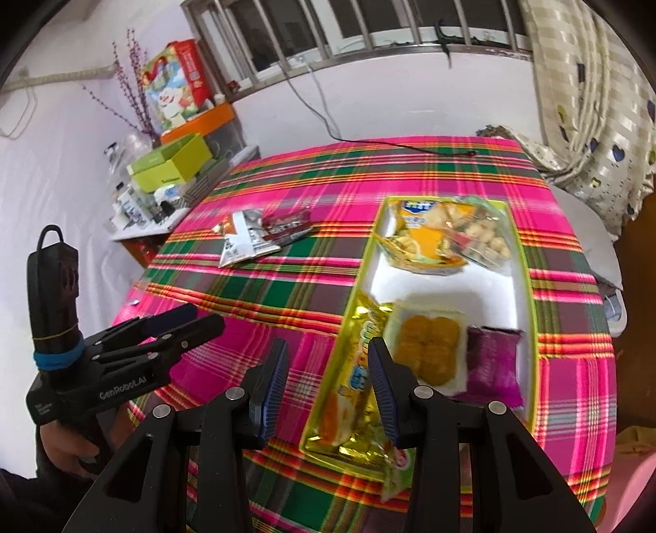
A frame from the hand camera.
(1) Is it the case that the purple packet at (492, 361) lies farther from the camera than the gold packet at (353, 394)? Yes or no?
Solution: no
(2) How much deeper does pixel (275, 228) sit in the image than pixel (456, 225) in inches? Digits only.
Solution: 4.8
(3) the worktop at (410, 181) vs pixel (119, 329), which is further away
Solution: worktop at (410, 181)
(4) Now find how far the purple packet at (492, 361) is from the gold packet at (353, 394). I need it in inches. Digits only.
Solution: 3.9
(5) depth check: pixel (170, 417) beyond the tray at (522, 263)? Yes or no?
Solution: no
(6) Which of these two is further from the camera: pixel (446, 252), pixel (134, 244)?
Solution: pixel (134, 244)
